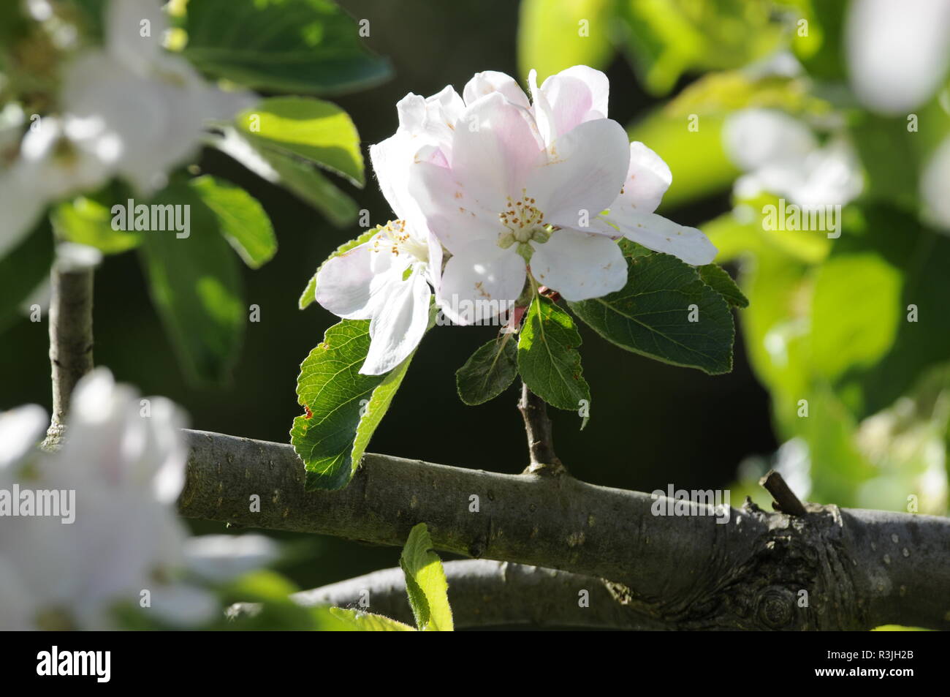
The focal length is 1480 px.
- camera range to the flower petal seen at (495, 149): 31.2cm.
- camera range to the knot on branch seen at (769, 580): 38.1cm.
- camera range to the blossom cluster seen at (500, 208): 31.5cm.
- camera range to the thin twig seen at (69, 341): 34.2cm.
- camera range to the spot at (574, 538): 36.3cm.
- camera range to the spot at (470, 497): 35.9cm.
